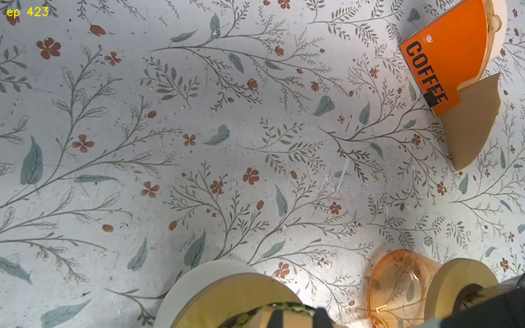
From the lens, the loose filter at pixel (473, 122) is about 344 mm away.
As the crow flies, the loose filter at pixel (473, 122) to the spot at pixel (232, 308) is 362 mm.
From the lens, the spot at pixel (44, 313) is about 237 mm away.
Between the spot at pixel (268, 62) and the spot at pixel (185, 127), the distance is 116 mm.
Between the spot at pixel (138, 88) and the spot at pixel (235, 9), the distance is 133 mm.
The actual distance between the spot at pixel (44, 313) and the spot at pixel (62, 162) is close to 107 mm.
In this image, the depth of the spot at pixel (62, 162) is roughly 255 mm.
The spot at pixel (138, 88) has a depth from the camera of 280 mm.
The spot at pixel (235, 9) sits 322 mm from the camera.
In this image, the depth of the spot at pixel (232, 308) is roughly 179 mm.
